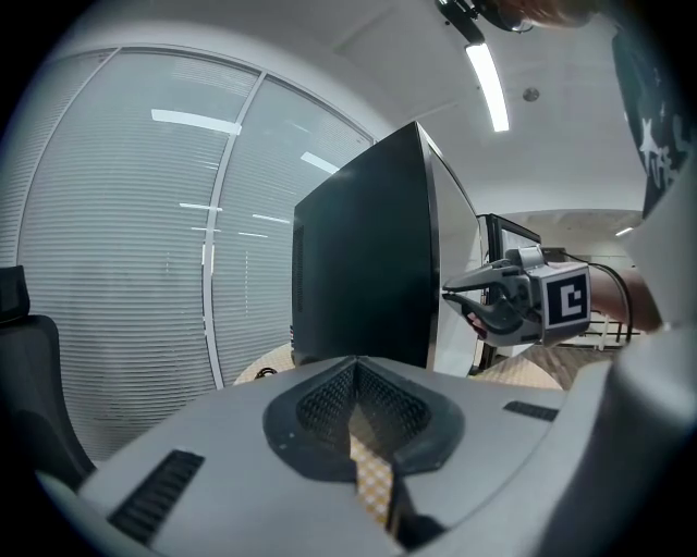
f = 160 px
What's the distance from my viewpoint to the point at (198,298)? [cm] Around 54.2 cm.
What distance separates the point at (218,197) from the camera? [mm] Around 572 mm.
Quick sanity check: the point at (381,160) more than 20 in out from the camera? Nope.
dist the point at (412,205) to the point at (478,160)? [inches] Around 150.8 in.
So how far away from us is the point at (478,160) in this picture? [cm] Around 224.7 cm.
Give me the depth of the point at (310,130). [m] Around 0.871 m.
